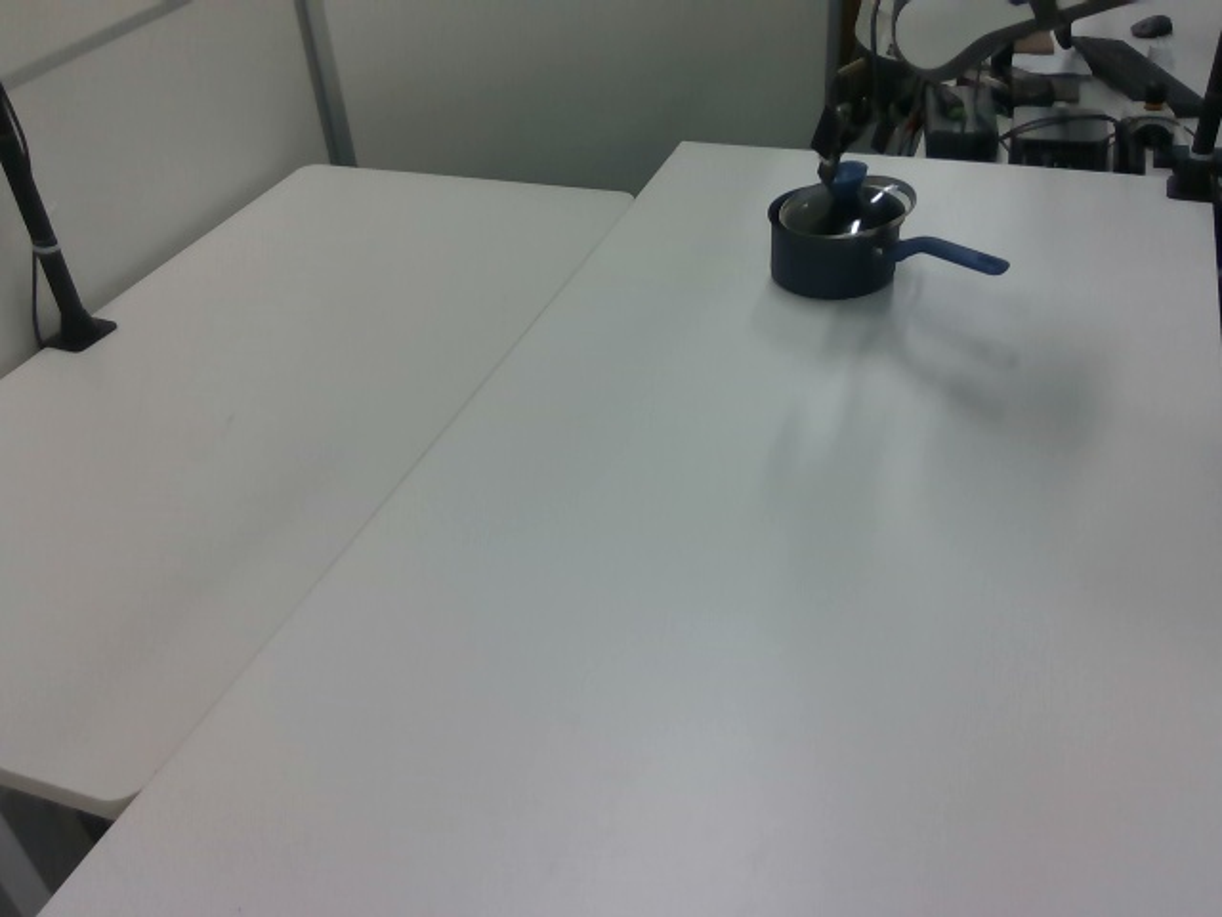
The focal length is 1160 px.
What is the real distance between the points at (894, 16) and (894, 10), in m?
0.008
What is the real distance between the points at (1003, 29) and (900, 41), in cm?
9.9
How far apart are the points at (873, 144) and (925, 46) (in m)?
0.33
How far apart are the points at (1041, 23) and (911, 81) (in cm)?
26.1
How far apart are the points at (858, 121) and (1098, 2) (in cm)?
35.6
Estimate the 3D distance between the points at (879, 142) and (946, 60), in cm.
32.0
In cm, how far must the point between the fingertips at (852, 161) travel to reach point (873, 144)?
4.3
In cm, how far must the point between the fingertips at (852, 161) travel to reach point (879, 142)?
4.4
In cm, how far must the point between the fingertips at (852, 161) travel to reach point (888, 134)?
5.2
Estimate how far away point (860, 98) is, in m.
1.28
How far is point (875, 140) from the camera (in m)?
1.40
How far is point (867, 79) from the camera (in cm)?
126.0
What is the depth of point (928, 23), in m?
1.06
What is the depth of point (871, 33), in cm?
121.6
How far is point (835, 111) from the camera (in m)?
1.28
